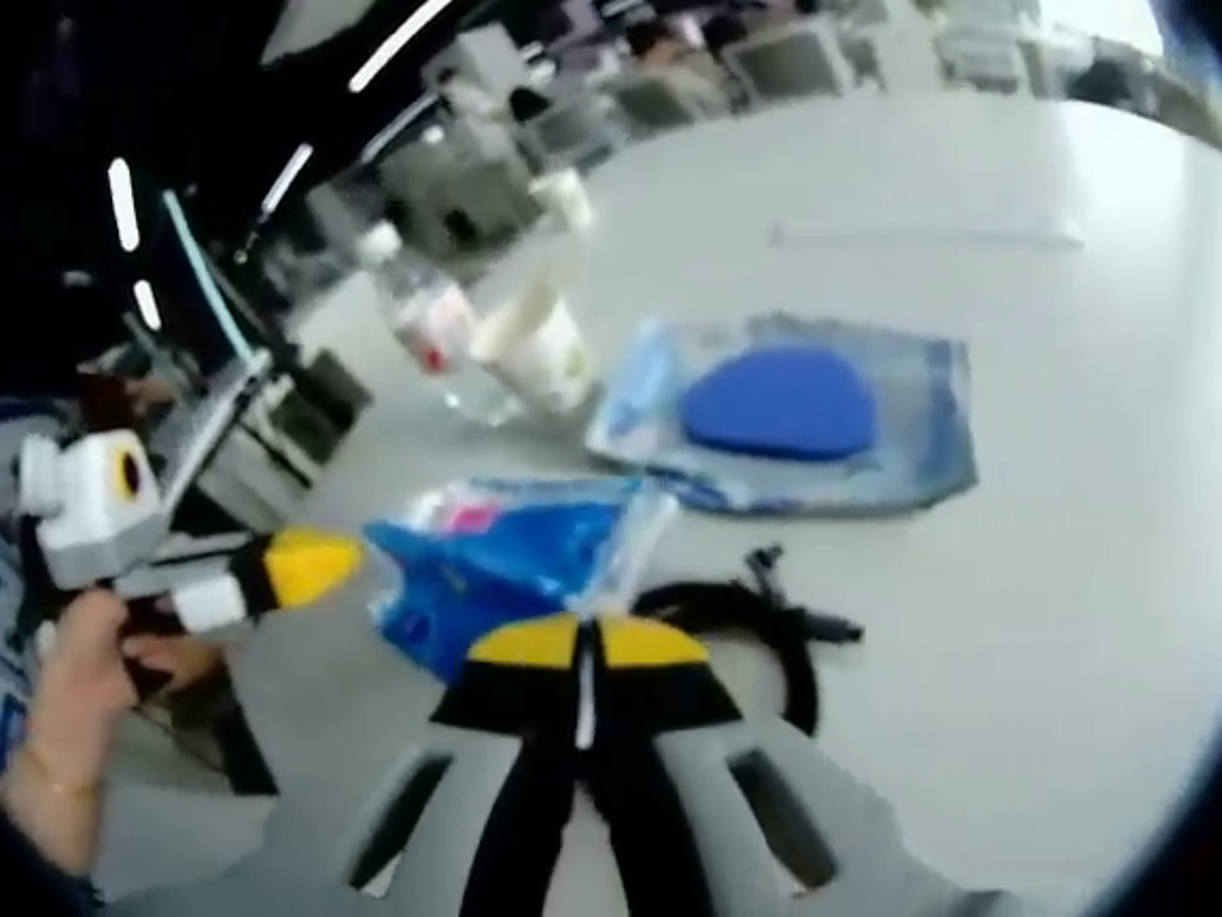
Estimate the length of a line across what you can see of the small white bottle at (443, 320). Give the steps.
Real size ≈ 5.5 cm
Opposite edges: (406, 348), (467, 302)
Apparent size = √((467 - 406)² + (348 - 302)²) = 76 px
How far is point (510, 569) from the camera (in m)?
0.14
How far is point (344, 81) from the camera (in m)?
3.24
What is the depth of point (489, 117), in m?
2.62
